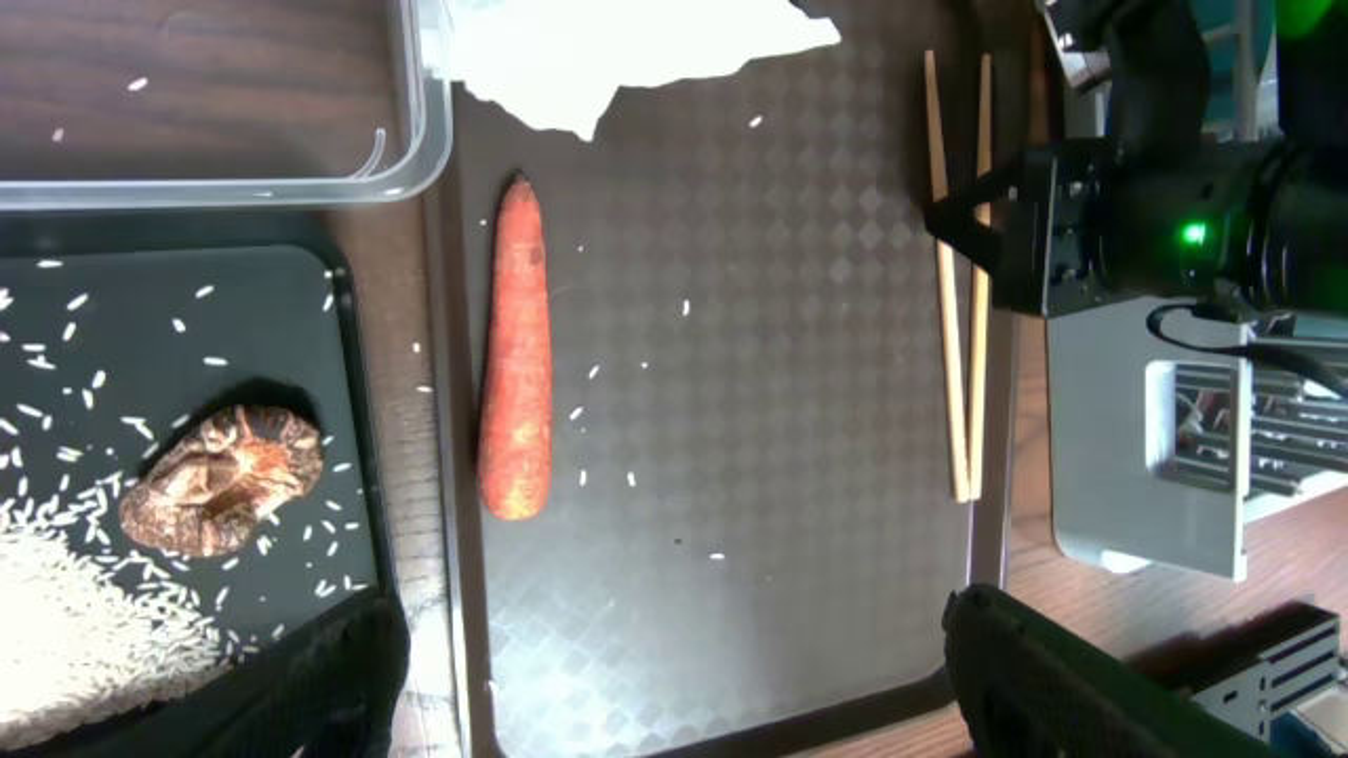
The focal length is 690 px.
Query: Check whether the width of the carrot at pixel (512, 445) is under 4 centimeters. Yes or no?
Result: Yes
